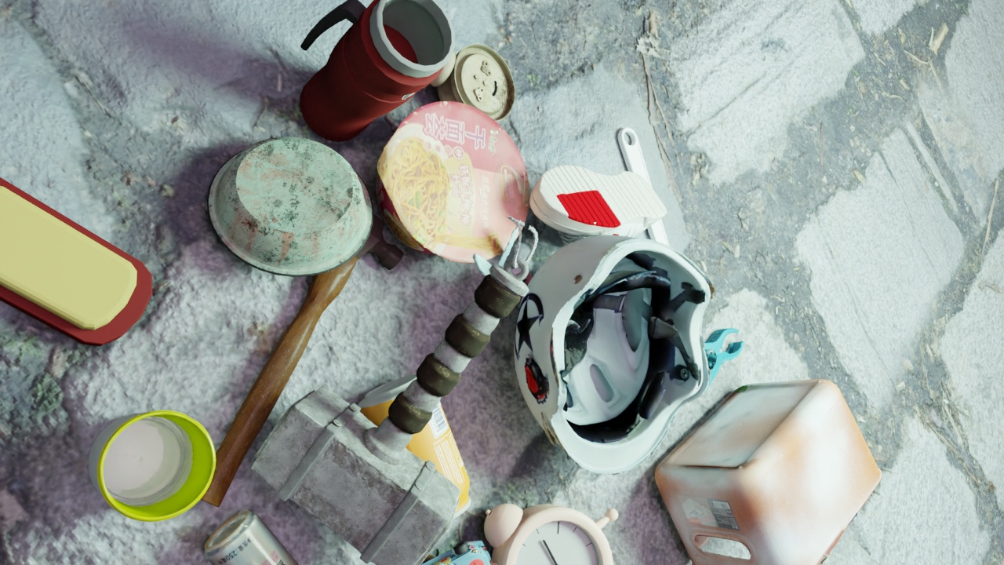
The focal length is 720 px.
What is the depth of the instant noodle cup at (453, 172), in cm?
80.4
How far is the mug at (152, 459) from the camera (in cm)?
58.7
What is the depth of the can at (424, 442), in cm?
73.6
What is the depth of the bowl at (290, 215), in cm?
69.5
